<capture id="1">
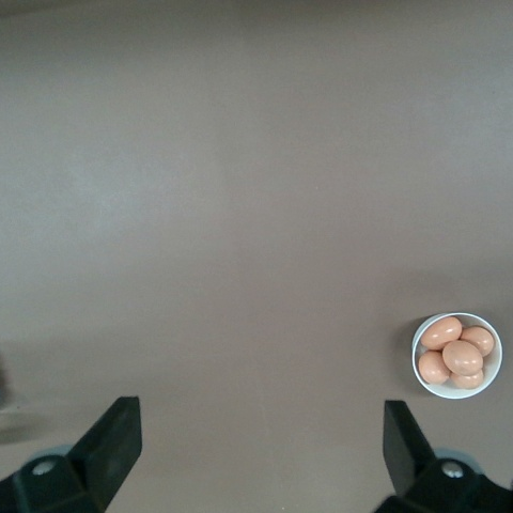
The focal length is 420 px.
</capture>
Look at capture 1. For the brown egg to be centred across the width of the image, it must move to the left.
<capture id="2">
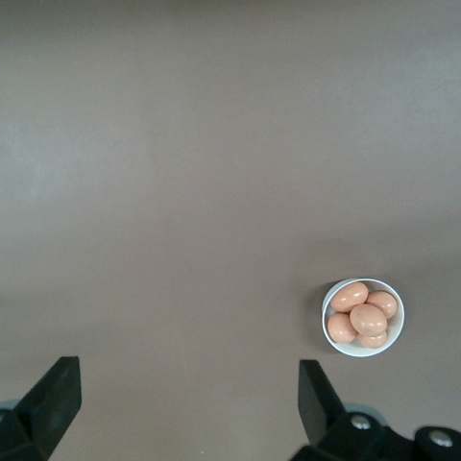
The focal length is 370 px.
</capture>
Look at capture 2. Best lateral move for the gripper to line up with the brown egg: right.
